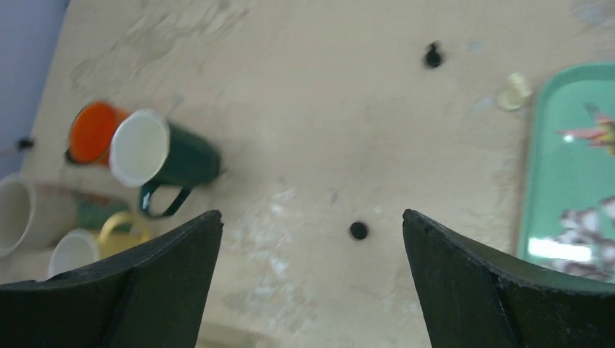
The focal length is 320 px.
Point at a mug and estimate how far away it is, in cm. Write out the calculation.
Location: (161, 155)
Opposite edges: (127, 119), (189, 193)
Size in the image = √((189 − 127)² + (193 − 119)²) = 97 px
Actual size ≈ 11.4 cm
Depth = focal length × actual size / size in the image = 320 × 11.4 / 97 = 37.6 cm
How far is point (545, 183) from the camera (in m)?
0.302
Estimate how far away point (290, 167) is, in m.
0.402
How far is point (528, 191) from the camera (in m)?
0.304
